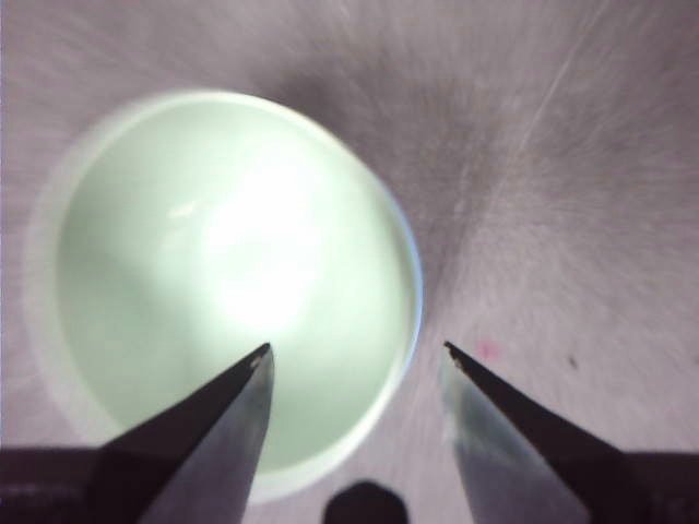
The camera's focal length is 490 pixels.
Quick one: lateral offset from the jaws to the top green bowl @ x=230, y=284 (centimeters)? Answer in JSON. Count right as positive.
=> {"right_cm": -6.0}
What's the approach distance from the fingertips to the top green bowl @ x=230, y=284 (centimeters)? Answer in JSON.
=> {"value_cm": 9.8}
